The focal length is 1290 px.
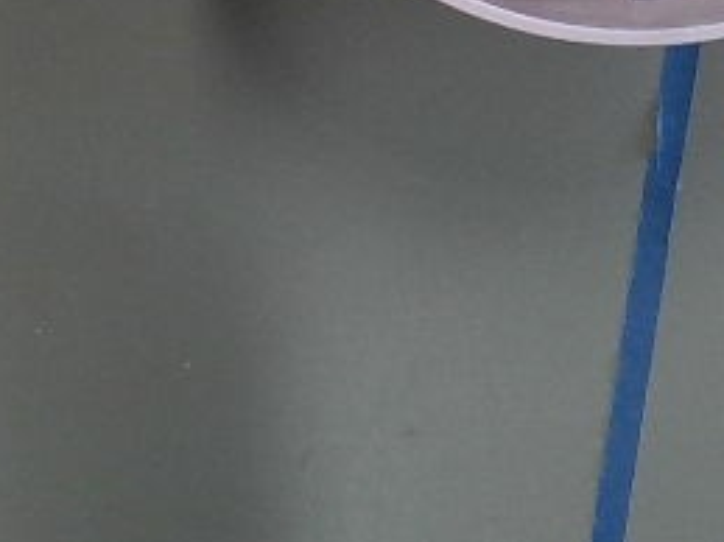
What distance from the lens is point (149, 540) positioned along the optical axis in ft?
1.349

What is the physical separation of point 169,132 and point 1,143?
52 mm

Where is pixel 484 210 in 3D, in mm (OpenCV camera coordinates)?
(37, -18, 393)

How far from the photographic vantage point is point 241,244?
1.298 feet

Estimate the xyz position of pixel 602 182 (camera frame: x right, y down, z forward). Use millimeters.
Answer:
(73, -27, 392)

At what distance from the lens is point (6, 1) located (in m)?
0.383

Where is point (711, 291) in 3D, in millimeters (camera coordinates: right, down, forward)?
(106, 6, 397)

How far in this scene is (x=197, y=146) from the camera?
1.281 ft

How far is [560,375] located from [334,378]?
69mm

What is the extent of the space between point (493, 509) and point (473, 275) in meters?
0.073

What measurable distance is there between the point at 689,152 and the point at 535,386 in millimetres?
85

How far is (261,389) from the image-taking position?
0.403 m

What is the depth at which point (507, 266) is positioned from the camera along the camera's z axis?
0.396m

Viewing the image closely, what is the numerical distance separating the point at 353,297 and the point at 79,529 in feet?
0.367

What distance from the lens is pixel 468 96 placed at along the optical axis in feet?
1.271

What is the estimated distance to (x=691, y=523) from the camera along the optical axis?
409 mm

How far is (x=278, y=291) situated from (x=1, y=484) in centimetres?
10.5

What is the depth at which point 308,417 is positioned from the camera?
1.327 feet
